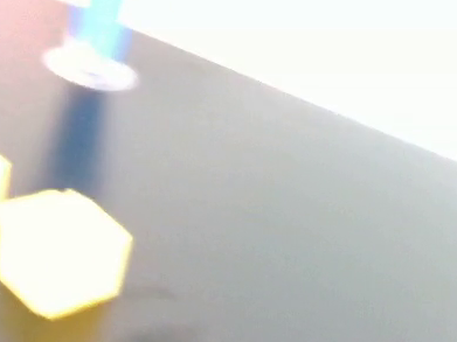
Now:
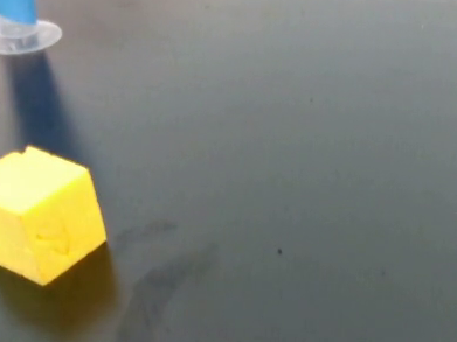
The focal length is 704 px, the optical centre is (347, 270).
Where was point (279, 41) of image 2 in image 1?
[310, 155]
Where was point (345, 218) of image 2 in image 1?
[322, 339]
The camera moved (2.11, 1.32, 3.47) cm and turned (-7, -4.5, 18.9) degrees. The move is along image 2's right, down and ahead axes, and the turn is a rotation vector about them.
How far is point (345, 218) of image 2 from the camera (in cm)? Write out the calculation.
Same point in image 1: (322, 339)
Lens distortion: small
With the camera's turn undone = (322, 339) rotated by (7, 4.5, -18.9) degrees = (386, 250)
Parallax in x = 386 - 345 = 41 px
Pixels from centre = 386 - 347 = 39 px
Depth = (focal length * move right - pixels from centre * move ahead) / parallax = (704 * 2.11 - 39 * 3.47) / 41 = (1485.44 - 135.33) / 41 = 1350.11 / 41 = 32.9 cm
